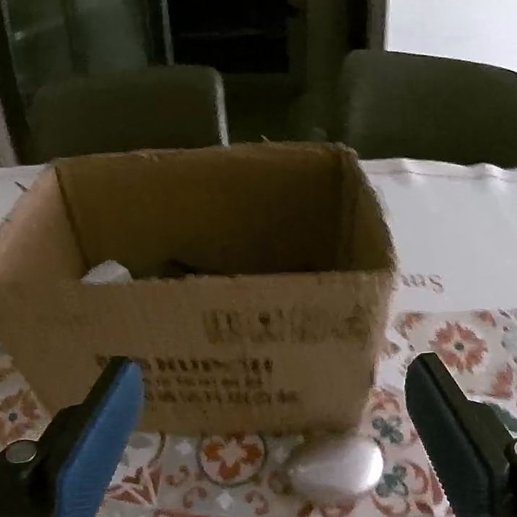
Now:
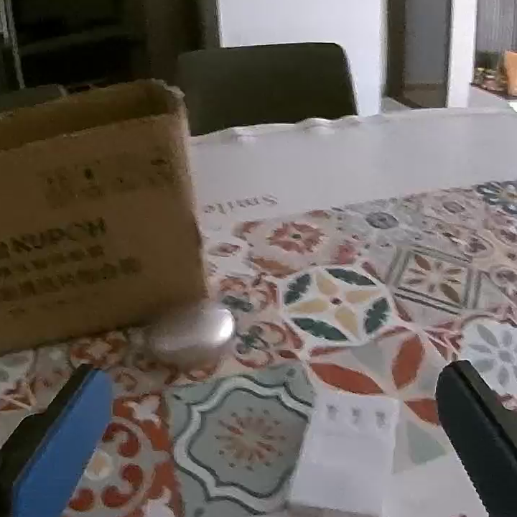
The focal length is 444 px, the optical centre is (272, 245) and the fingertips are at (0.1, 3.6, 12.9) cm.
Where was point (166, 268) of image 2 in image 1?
[327, 403]
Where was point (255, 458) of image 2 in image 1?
out of view
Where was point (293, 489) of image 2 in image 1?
out of view
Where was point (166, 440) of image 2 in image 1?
out of view
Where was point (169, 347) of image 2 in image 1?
[310, 480]
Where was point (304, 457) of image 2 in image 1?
out of view
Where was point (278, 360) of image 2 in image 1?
[414, 512]
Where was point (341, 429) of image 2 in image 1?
out of view
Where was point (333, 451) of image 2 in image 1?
out of view
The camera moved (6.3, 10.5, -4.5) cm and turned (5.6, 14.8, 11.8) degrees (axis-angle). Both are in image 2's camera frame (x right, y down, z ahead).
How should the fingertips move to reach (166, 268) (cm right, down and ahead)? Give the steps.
Match in image 1: (327, 403)
Lens distortion: small
With the camera's turn undone = (327, 403) rotated by (-5.6, -14.8, -11.8) degrees = (249, 449)
Disparity in y = 449 − 268 = 181 px
Pixels from centre = 449 − 245 = 204 px
Depth = (focal length × move down − pixels from centre × move ahead) / disparity = (444 × 10.5 − 204 × (-4.5)) / 181 = (4662 − (-918)) / 181 = 5580 / 181 = 30.8 cm
Right of the camera ≈ -7.5 cm
Down from the camera ≈ 1.7 cm
Offset = (right, down, depth) − fingertips = (-7.5, 1.7, 30.8) − (0.1, 3.6, 12.9) = (-7.6, -1.9, 17.9) cm
If I closed now, would that point be between the fingertips? no
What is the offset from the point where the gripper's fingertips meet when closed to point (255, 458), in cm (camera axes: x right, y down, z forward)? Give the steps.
Match in image 1: out of view, so can't triangulate
Estimated depth ≈ 22.6 cm
Right of the camera ≈ -0.9 cm
Down from the camera ≈ 11.8 cm
Offset = (right, down, depth) − fingertips = (-0.9, 11.8, 22.6) − (0.1, 3.6, 12.9) = (-1.0, 8.2, 9.7) cm
If I closed now, would that point be between the fingertips? no
